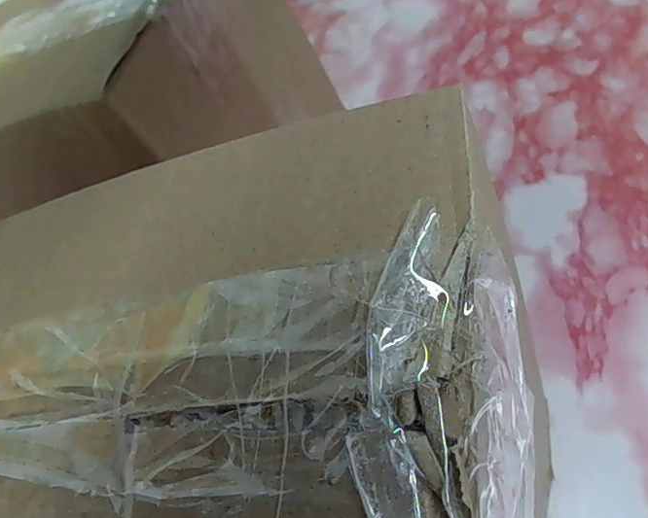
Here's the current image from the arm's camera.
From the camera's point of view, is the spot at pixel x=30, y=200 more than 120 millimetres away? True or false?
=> true
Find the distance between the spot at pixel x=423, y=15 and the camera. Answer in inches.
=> roughly 16.9 inches
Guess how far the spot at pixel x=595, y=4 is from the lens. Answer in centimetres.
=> roughly 37.5 centimetres
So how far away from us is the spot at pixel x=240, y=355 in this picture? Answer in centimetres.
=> roughly 11.1 centimetres
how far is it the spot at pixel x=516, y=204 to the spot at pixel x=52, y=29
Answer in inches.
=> roughly 8.9 inches
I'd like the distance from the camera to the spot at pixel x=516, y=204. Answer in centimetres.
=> roughly 30.9 centimetres
